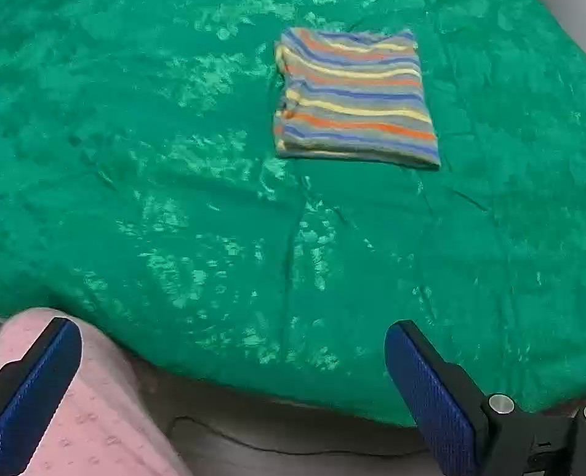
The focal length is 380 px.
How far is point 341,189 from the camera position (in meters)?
0.377

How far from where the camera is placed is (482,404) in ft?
0.239

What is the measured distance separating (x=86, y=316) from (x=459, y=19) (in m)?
0.757

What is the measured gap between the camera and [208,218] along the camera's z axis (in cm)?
35.5

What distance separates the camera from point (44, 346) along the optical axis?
0.266ft

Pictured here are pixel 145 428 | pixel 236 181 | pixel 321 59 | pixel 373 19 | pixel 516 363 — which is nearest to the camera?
pixel 145 428

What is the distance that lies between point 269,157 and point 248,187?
0.046 metres

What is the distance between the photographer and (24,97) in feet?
1.498

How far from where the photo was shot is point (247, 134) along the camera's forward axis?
1.359ft

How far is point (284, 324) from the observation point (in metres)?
0.307

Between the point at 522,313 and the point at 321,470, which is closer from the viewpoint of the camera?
the point at 522,313

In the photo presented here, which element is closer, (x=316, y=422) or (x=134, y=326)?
(x=134, y=326)

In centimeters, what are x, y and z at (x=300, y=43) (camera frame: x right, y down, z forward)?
(1.8, -26.6, 47.6)

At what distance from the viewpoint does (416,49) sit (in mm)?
492

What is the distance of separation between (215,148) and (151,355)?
22.8 centimetres

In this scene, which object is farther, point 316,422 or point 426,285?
point 316,422

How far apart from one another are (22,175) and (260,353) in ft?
1.171

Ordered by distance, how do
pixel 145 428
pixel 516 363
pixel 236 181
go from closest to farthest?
pixel 145 428
pixel 516 363
pixel 236 181

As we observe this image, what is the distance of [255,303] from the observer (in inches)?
12.34

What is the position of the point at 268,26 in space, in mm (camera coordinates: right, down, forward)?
(-30, -338, 541)

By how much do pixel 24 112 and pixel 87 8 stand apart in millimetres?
353

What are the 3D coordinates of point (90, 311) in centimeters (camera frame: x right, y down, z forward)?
(-18.1, 7.0, 30.4)

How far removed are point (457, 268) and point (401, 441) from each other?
1.550 feet
